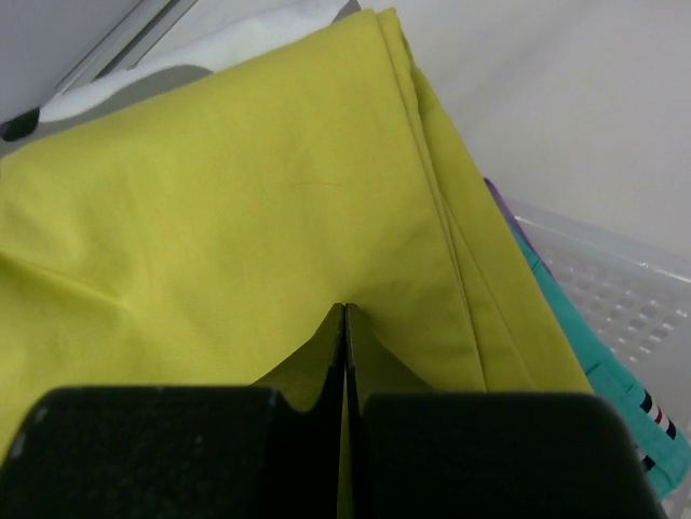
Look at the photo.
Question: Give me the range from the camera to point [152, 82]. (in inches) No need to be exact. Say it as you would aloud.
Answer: Seven inches

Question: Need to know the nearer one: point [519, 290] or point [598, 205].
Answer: Point [519, 290]

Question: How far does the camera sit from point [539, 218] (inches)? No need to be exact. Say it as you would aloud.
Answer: Nine inches

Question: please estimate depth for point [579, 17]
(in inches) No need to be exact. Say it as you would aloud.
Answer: Fifteen inches

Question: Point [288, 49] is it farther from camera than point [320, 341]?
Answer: Yes

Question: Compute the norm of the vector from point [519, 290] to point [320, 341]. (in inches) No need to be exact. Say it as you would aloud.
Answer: Three inches

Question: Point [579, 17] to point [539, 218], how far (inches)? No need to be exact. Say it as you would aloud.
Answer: Eleven inches

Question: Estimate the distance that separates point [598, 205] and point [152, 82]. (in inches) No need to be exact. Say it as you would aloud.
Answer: Twelve inches

